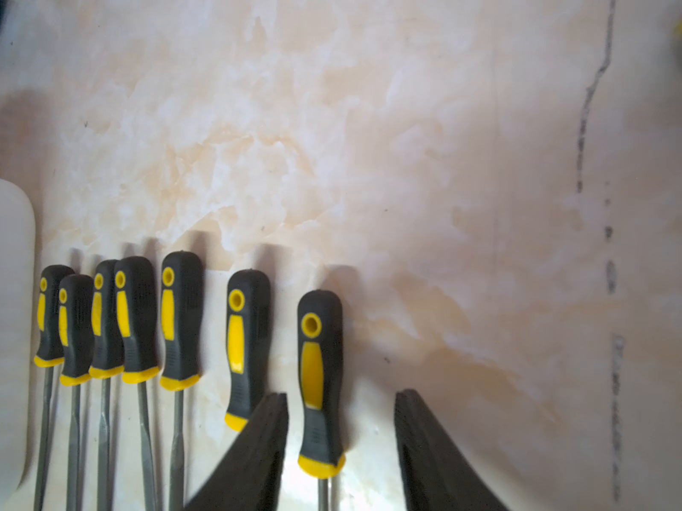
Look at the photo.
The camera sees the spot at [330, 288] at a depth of twelve centimetres.
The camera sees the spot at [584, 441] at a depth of eight centimetres.
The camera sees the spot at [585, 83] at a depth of nine centimetres.
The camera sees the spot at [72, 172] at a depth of twenty centimetres.
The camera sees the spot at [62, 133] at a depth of twenty-one centimetres.
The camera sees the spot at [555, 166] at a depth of nine centimetres.
